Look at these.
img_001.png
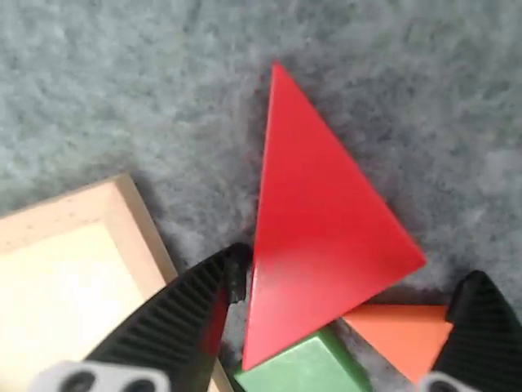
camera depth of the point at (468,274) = 10.9 cm
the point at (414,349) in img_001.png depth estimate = 11.1 cm
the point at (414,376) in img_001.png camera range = 11.4 cm
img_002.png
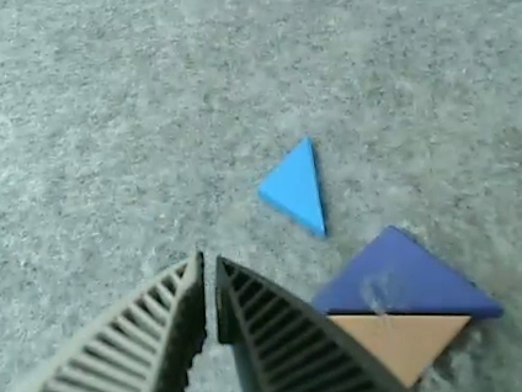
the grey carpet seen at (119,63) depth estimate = 29.3 cm
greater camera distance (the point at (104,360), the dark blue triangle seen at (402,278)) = the dark blue triangle seen at (402,278)
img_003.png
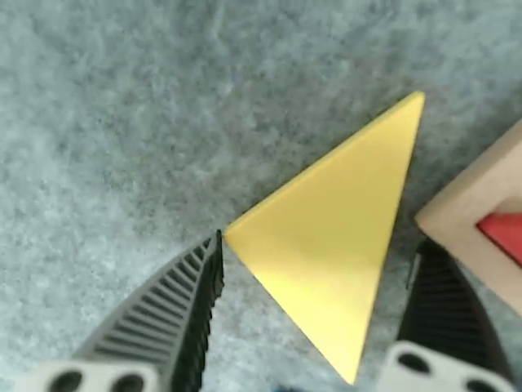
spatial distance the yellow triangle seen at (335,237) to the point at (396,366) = 5.9 cm
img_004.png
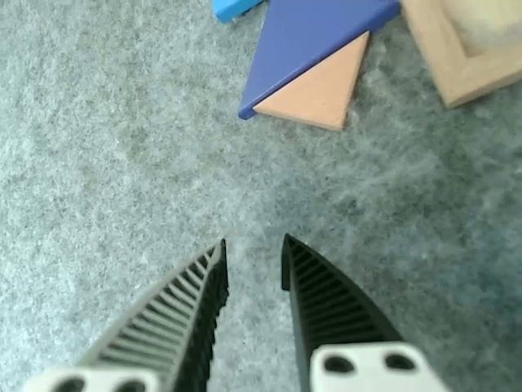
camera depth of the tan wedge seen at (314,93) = 13.2 cm
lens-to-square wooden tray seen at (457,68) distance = 11.3 cm
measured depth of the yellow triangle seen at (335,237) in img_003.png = 12.9 cm
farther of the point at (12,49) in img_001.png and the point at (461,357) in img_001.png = the point at (12,49) in img_001.png
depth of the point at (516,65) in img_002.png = 24.8 cm
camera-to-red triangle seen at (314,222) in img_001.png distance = 10.0 cm
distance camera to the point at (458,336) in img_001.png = 8.4 cm
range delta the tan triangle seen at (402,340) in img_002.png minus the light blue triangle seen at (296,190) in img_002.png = -4.5 cm
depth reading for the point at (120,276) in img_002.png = 22.2 cm
